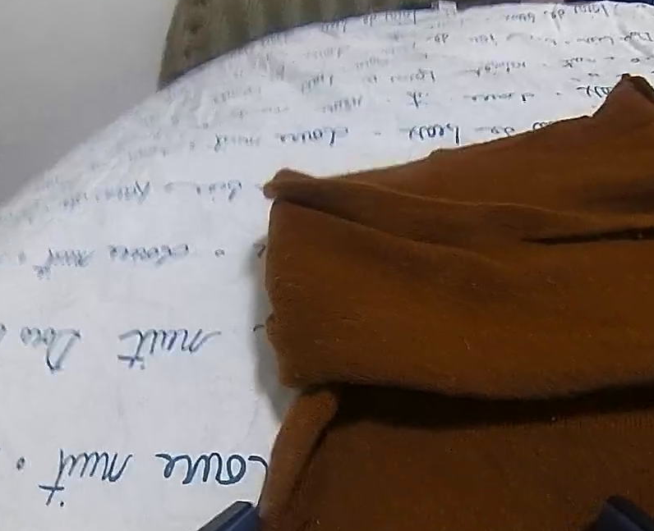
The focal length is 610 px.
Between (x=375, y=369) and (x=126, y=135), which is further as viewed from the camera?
(x=126, y=135)

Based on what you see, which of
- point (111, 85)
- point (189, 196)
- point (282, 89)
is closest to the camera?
point (189, 196)

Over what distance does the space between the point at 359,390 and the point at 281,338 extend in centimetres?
2.9

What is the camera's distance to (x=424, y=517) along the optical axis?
140mm

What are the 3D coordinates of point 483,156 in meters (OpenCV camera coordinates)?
(0.081, -0.059, 0.314)

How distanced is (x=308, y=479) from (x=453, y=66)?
1.412 ft

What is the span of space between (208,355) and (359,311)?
0.069 metres

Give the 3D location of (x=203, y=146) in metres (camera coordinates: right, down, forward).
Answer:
(-0.086, -0.083, 0.414)

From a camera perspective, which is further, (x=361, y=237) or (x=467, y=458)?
(x=361, y=237)

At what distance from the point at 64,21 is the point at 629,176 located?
1108mm

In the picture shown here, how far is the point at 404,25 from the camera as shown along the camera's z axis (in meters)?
0.675

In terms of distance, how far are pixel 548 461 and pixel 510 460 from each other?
10 mm

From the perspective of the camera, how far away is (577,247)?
0.218 meters

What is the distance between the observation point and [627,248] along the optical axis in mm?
212

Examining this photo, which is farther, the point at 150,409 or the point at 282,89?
the point at 282,89

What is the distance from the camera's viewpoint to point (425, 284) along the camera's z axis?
7.91 inches

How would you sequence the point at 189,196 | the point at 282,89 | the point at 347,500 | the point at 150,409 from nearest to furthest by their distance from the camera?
the point at 347,500 → the point at 150,409 → the point at 189,196 → the point at 282,89

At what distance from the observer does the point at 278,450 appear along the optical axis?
6.45 inches

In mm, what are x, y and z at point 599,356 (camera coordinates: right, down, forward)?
(79, 25, 163)

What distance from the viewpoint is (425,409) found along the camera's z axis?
172mm

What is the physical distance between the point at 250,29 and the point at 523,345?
1133 mm

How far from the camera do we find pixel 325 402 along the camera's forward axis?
175 millimetres

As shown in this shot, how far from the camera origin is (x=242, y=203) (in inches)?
13.28
